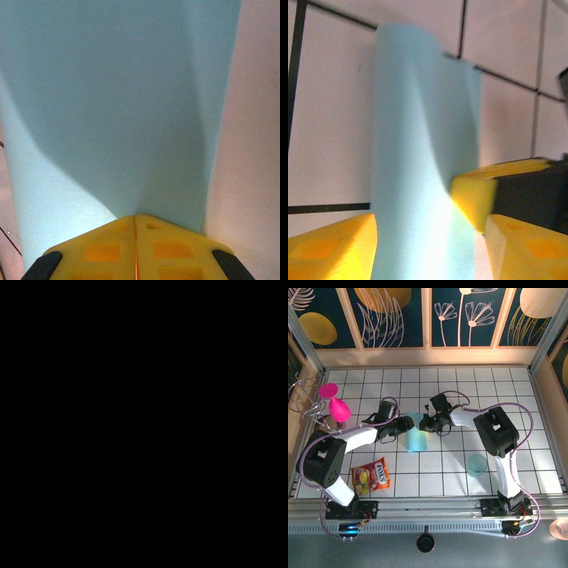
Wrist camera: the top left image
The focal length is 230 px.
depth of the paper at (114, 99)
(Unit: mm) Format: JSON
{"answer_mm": 88}
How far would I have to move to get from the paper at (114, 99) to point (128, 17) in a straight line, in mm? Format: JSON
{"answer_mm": 28}
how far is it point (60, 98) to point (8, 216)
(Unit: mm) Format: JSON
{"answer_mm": 149}
